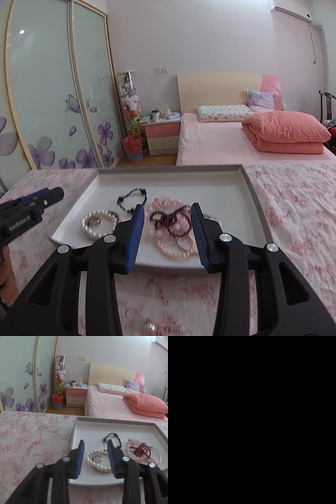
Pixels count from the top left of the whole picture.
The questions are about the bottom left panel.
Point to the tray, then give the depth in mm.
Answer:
(162, 440), 232 mm

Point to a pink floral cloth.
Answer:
[23, 442]

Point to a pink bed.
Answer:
(107, 404)

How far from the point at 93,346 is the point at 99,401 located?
1432mm

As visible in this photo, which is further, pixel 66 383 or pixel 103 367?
pixel 66 383

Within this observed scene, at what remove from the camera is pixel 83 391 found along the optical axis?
5.914 ft

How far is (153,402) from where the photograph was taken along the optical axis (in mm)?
961

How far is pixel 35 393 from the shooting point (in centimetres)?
130.4

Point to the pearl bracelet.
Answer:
(96, 460)

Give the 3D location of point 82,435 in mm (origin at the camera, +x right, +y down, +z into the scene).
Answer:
(-6, 46, 263)

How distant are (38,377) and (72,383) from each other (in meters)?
0.785

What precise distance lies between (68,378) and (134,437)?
2.094 metres

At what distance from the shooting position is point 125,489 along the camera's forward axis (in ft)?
0.138

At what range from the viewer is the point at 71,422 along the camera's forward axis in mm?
317

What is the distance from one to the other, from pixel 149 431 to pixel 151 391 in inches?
103.75

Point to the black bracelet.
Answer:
(112, 438)

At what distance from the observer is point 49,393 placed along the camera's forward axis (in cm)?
195.8

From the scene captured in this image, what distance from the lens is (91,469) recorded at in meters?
0.174

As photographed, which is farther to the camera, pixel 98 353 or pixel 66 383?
pixel 66 383

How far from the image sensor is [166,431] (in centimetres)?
29.9

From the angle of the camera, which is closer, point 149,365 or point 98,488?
point 98,488

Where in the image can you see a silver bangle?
(158, 452)

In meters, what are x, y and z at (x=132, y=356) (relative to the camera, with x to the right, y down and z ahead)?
(1.139, -1.603, 1.568)
